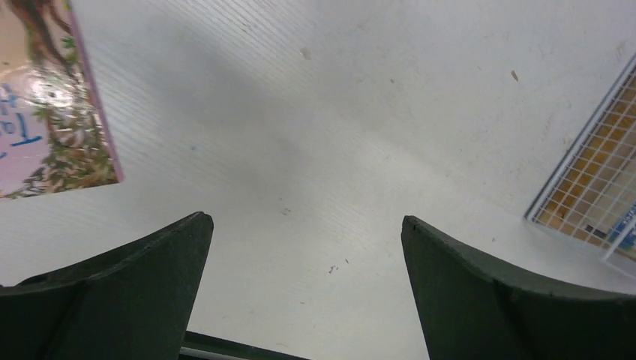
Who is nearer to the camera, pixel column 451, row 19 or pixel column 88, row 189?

pixel column 88, row 189

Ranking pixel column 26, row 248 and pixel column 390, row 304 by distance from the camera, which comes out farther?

pixel column 390, row 304

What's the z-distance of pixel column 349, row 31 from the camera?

~220 millimeters

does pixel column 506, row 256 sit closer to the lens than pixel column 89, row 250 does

no

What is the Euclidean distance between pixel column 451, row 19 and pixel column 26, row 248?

~336 millimeters

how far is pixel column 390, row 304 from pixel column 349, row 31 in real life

~281 millimeters

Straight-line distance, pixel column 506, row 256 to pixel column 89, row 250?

~430 millimeters

